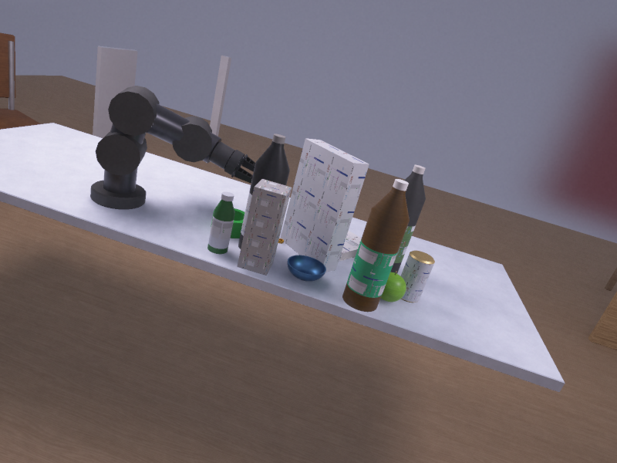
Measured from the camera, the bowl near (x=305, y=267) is 111 cm away.
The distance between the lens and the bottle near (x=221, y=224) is 104 cm.
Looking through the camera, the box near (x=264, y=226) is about 99 cm away.
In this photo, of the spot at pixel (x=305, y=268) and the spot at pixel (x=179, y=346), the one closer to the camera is the spot at pixel (x=305, y=268).
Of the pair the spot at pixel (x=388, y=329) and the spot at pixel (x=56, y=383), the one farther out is the spot at pixel (x=56, y=383).
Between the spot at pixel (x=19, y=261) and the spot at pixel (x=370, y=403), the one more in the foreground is the spot at pixel (x=370, y=403).
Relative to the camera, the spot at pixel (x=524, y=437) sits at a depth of 170 cm.
